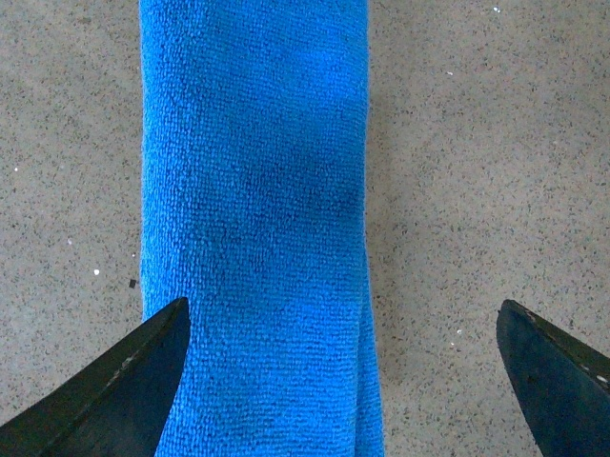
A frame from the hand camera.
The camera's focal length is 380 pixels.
**the move, not forward, that aims the claw at the towel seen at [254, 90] in mm? Use signs: + is right and up.**
(-30, +41)

**What's the along-axis gap between the gripper tips and the towel in mm?**
93

